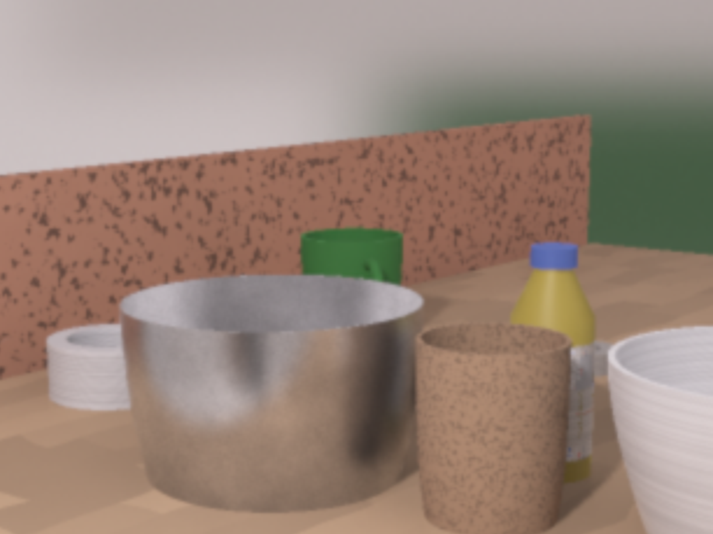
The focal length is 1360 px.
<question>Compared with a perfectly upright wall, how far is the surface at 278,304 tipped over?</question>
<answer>roughly 3°</answer>
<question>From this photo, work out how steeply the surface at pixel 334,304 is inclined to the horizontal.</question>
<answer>roughly 87°</answer>
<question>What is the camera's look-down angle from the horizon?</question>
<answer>roughly 9°</answer>
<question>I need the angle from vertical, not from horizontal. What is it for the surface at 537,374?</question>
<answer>roughly 0°</answer>
